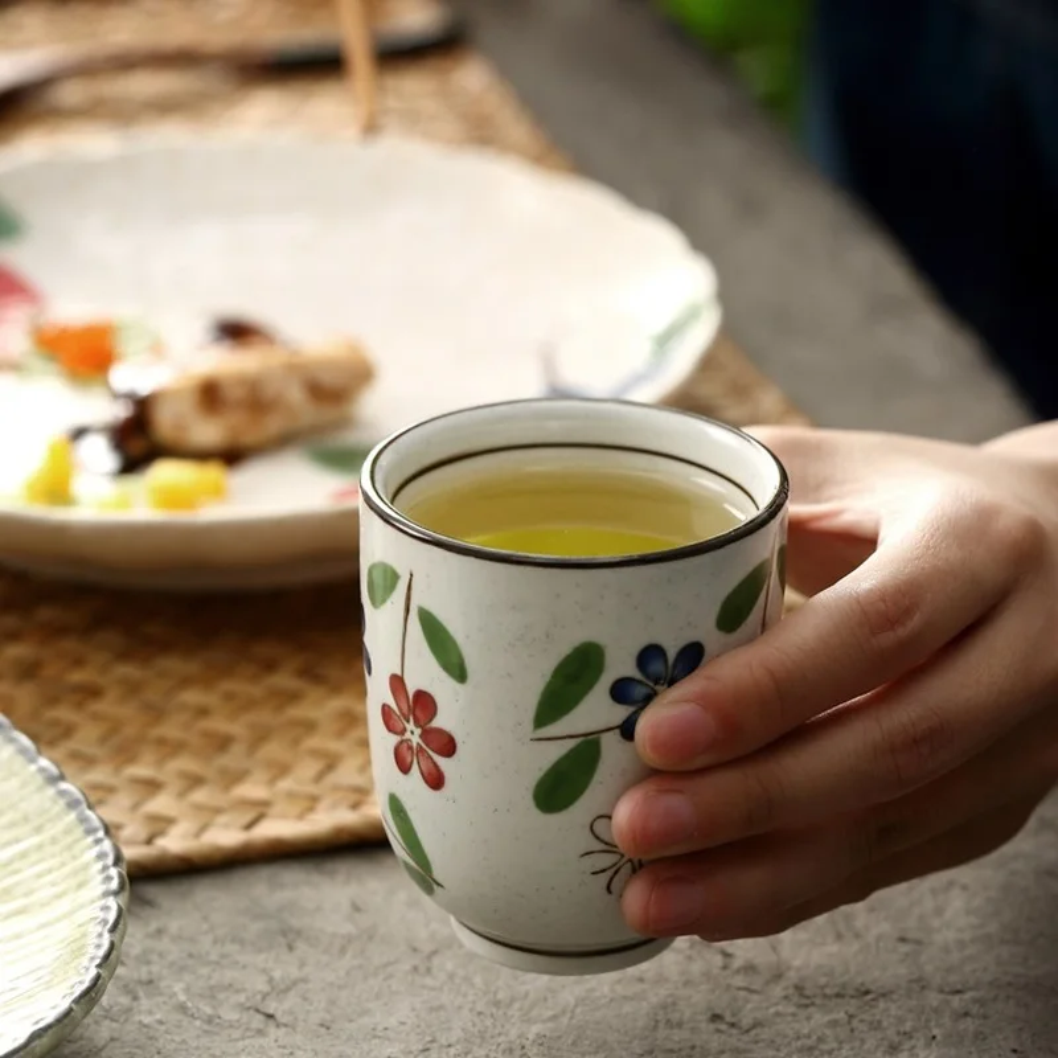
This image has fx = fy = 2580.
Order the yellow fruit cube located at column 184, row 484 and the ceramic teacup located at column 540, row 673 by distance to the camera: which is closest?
Looks like the ceramic teacup.

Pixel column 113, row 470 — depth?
Roughly 67.9 cm from the viewpoint.

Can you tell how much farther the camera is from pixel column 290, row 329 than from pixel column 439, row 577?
36.2 cm, approximately.

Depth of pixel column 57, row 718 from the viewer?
Roughly 58.3 cm from the viewpoint.

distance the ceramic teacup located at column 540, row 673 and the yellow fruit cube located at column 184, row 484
Estimated: 24.2 cm.

